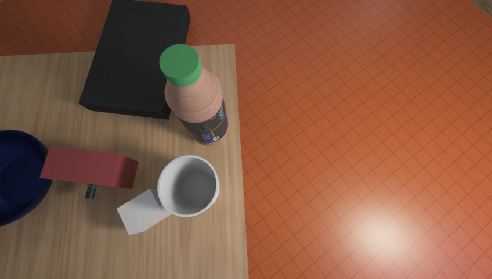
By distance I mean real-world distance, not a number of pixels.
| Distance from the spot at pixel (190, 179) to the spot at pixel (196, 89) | 150 mm |
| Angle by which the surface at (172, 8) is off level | 0 deg |
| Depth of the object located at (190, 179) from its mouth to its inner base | 67 mm |
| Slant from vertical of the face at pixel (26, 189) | 90 deg |
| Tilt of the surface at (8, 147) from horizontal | 47 deg |
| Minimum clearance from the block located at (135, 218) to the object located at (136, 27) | 99 mm |
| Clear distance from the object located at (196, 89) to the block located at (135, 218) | 79 mm |
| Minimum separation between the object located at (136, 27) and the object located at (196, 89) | 33 mm |
